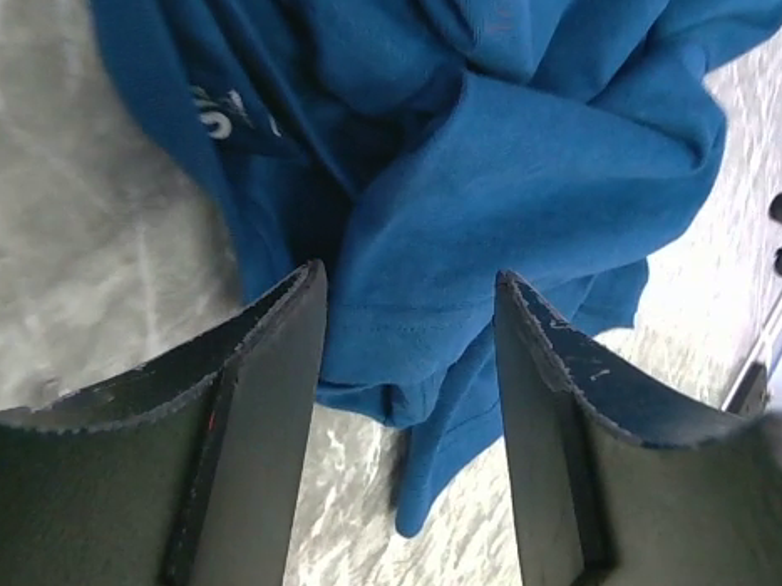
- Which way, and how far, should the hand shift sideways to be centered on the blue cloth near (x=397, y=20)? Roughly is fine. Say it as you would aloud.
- Four millimetres left.
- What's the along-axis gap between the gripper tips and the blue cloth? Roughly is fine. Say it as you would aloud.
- Sixty-two millimetres.
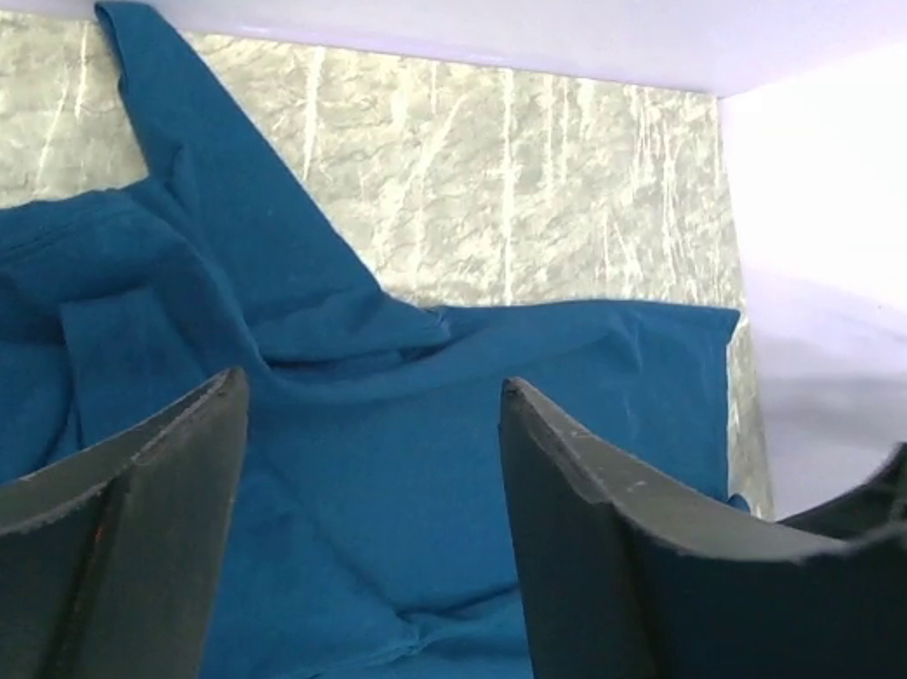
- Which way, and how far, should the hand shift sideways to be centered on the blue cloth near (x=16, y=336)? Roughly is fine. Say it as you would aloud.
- One hundred twenty-one millimetres left.
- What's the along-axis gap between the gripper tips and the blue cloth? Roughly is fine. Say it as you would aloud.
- Fifty-three millimetres.
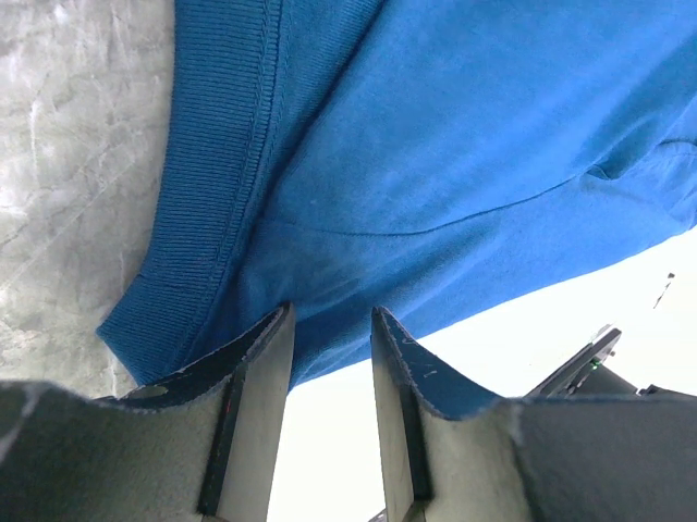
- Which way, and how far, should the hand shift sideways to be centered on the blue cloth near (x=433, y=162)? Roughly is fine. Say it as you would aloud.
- Thirty-six millimetres right.
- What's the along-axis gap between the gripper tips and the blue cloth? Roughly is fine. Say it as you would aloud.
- Forty-three millimetres.
